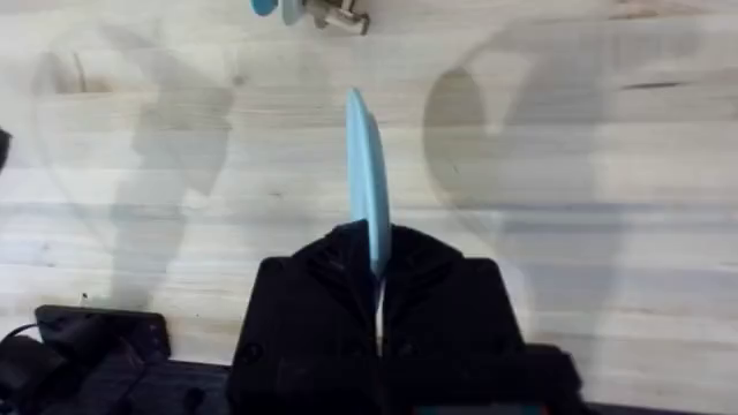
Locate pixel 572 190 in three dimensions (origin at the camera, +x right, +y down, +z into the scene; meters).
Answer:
(0.197, -0.011, 0.419)

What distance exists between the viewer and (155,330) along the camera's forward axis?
558 mm

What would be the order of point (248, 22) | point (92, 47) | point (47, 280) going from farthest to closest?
point (47, 280) → point (92, 47) → point (248, 22)

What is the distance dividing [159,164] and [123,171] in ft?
0.171

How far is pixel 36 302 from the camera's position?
601 mm

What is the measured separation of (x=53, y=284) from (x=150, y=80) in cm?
33.6

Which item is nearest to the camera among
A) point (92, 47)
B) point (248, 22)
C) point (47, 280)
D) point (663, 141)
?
point (663, 141)

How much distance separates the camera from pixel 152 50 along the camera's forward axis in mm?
467

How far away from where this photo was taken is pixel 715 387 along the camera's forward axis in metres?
0.444

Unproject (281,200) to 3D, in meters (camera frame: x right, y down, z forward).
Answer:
(-0.106, -0.002, 0.483)

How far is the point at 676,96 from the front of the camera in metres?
0.379

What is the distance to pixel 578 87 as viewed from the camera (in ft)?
1.290

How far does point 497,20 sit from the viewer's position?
1.284 ft

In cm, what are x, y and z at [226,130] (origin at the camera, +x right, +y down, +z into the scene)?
(-16.6, -8.0, 47.5)

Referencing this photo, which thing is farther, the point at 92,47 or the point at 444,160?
the point at 92,47

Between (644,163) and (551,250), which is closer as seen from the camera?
(644,163)

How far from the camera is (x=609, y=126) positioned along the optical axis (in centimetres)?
39.6

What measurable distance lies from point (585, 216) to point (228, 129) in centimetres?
39.0

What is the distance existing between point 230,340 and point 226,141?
10.30 inches

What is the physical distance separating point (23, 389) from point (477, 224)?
0.512 meters

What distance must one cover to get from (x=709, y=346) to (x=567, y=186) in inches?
8.87

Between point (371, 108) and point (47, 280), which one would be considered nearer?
point (371, 108)

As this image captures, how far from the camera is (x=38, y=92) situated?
51.1 cm
